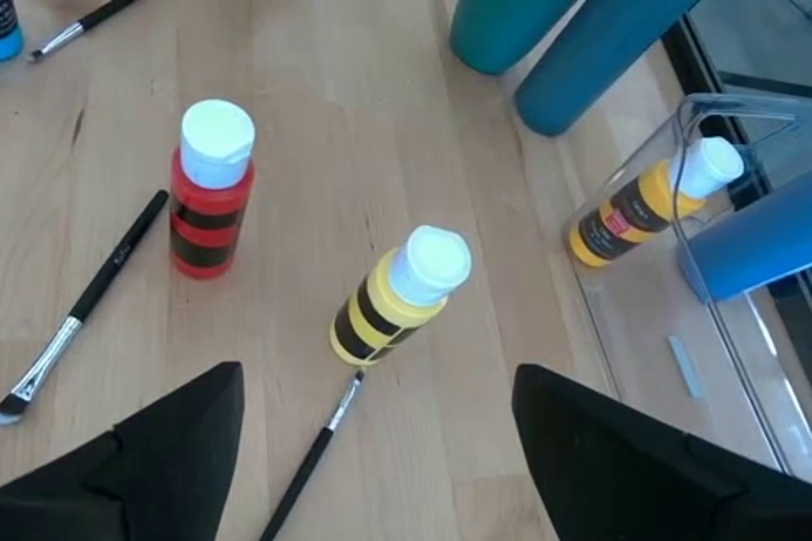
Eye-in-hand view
Which would a tape measure from the camera show a smaller reading for, the yellow bottle near (637, 214) or the small yellow-and-black striped plastic bottle near (423, 271)? Answer in JSON. -> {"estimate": "the small yellow-and-black striped plastic bottle"}
With a depth crop keeping only points farther than some threshold, which of the small yellow-and-black striped plastic bottle near (423, 271) or the yellow bottle near (637, 214) could be kept while the other is removed? Answer in JSON. -> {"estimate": "the yellow bottle"}
If you listed the objects in the order a Hebrew reader scans a line, which comes first, the yellow bottle near (637, 214) or the small yellow-and-black striped plastic bottle near (423, 271)? Answer in JSON. -> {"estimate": "the yellow bottle"}
If you removed whichever of the small yellow-and-black striped plastic bottle near (423, 271) or the yellow bottle near (637, 214) is further left in the image, which would remain? Answer in JSON. -> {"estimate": "the yellow bottle"}
